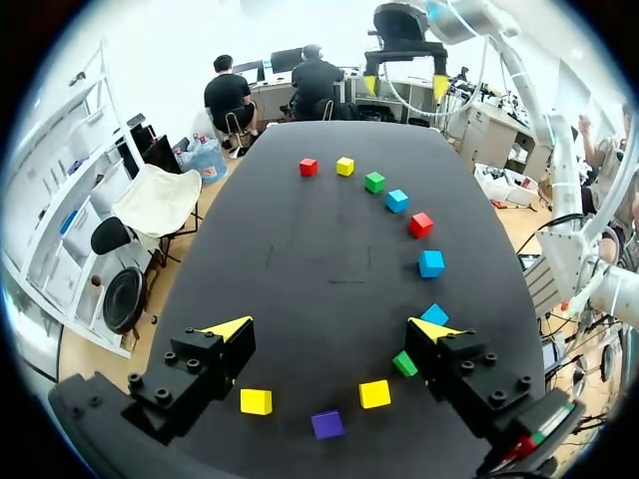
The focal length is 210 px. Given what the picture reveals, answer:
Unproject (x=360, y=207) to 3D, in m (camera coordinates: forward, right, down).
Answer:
(0.407, 0.062, -0.073)

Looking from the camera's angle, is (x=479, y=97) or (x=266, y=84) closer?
(x=479, y=97)

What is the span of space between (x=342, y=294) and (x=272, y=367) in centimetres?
14.4

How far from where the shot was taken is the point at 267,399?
0.19 meters

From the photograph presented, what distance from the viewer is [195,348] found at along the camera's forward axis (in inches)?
2.39

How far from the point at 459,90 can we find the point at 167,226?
279.9cm

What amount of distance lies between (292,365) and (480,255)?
0.37 m

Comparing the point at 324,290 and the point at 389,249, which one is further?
the point at 389,249

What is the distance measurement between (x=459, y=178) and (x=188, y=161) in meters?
2.05

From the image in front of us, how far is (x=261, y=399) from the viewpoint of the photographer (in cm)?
18.2

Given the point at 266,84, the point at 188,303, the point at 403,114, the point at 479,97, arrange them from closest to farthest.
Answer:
the point at 188,303 < the point at 479,97 < the point at 266,84 < the point at 403,114

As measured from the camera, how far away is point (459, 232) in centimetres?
35.9

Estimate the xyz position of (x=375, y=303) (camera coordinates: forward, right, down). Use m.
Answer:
(0.285, 0.066, 0.085)

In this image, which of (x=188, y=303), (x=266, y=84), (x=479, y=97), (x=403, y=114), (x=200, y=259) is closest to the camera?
(x=188, y=303)

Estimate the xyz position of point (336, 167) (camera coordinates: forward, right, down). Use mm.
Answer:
(499, 19, -192)

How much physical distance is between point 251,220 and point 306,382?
1.018 feet

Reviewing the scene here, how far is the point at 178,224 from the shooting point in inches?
39.24

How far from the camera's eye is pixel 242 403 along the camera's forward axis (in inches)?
6.90

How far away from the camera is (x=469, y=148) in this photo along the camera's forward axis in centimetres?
159.4

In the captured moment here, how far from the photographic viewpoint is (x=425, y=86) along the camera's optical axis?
1.75 meters

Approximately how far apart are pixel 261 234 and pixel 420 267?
28.2 cm

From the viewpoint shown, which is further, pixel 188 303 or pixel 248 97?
pixel 248 97

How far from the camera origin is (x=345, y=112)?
1.88 m
